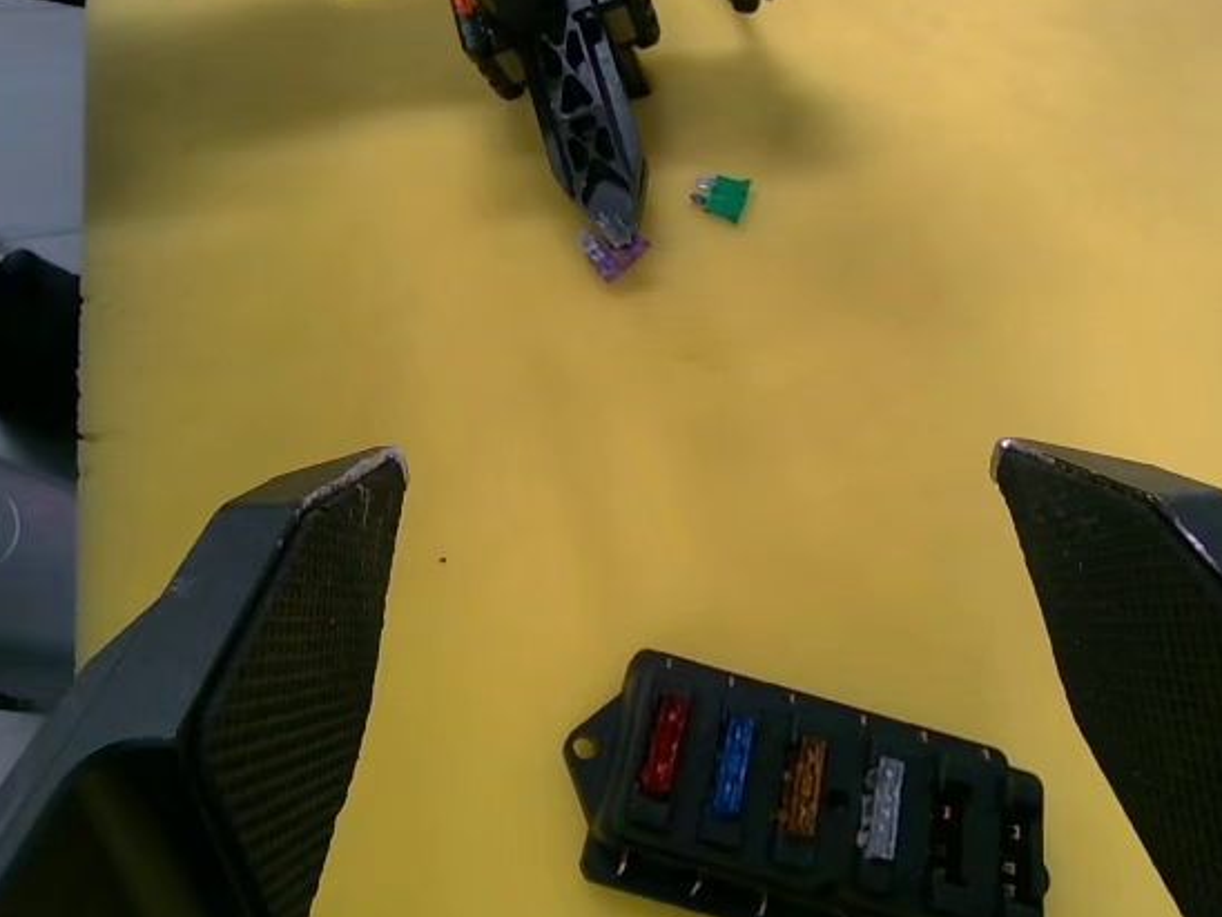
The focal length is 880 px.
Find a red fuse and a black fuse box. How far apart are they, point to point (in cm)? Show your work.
Red fuse: pixel (661, 764), depth ≈ 17.8 cm
Black fuse box: pixel (745, 802), depth ≈ 17.5 cm
Difference in the image plane ≈ 1.8 cm
Depth difference = 17.8 − 17.5 = 0.3 cm
Total distance = √(difference in the image plane² + depth difference²) = √(1.8² + 0.3²) = 1.8 cm
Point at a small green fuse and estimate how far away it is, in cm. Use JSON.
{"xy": [721, 195], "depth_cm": 28.7}
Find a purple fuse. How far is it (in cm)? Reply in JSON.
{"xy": [612, 262], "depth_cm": 26.5}
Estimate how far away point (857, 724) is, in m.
0.18
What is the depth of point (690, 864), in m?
0.17
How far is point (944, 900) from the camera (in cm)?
16.6
